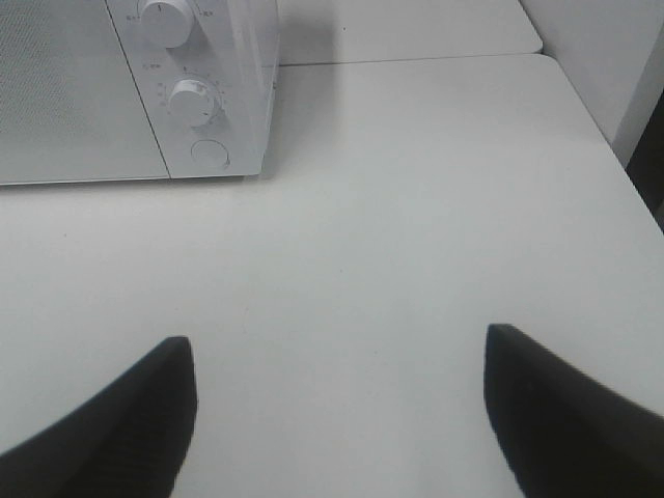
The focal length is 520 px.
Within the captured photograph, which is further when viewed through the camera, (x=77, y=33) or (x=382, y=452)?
(x=77, y=33)

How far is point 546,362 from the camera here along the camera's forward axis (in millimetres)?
98

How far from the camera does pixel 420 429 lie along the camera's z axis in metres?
0.358

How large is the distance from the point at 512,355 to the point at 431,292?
0.337 meters

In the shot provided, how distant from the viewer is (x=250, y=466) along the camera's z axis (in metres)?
0.345

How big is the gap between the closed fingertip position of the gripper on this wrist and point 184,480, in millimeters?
273

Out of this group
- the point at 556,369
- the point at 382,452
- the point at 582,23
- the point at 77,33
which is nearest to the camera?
the point at 556,369

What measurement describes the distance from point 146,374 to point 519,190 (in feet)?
1.582

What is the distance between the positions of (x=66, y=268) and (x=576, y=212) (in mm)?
472

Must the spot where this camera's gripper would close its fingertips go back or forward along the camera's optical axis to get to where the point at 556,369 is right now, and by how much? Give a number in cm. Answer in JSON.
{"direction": "back", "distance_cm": 2.5}

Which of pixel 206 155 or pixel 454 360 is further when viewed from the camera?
pixel 206 155

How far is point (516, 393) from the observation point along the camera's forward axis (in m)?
0.104

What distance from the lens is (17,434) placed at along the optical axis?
365 millimetres

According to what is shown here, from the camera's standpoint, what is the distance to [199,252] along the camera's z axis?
1.564 feet

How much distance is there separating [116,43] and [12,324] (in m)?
0.243

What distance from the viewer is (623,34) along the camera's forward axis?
522 mm

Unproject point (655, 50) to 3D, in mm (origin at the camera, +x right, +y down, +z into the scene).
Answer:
(295, -165, 478)

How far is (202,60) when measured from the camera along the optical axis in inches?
16.92

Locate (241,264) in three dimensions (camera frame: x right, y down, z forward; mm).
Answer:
(-82, 30, 465)

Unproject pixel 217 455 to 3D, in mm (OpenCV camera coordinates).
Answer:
(-77, 151, 350)

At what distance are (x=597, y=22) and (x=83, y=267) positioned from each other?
58.2 cm

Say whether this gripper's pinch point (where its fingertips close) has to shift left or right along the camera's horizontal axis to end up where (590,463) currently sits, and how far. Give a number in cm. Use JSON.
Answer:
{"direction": "right", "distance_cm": 3.8}

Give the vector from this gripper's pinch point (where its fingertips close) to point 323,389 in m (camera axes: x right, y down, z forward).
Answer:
(-0.007, 0.085, 0.260)

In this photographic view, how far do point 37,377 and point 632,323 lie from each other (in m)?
0.458

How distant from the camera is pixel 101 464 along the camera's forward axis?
0.073 metres

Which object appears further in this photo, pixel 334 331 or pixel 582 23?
pixel 582 23

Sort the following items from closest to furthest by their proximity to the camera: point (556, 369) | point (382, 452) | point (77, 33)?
1. point (556, 369)
2. point (382, 452)
3. point (77, 33)
